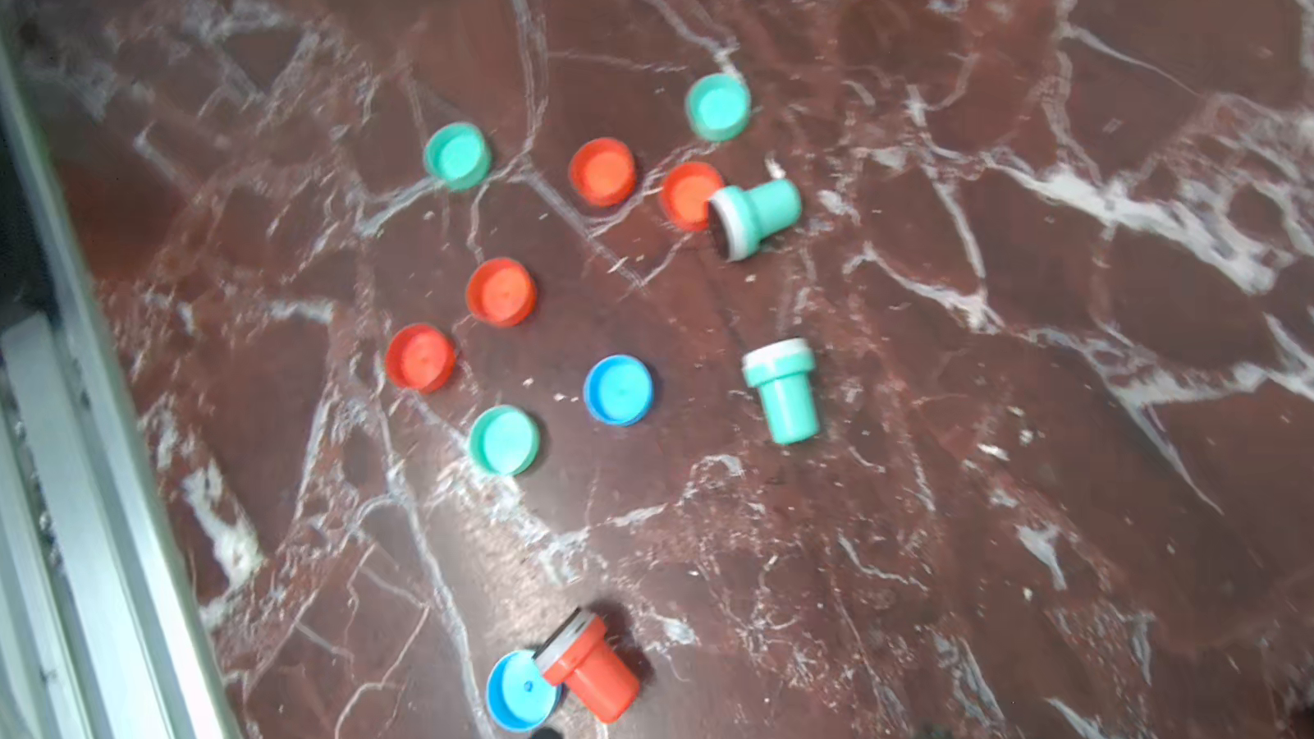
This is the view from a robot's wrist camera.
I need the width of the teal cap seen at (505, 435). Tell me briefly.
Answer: roughly 27 millimeters
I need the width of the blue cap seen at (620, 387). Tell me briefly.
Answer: roughly 29 millimeters
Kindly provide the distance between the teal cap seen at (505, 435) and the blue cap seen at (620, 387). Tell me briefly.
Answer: That's roughly 51 millimeters.
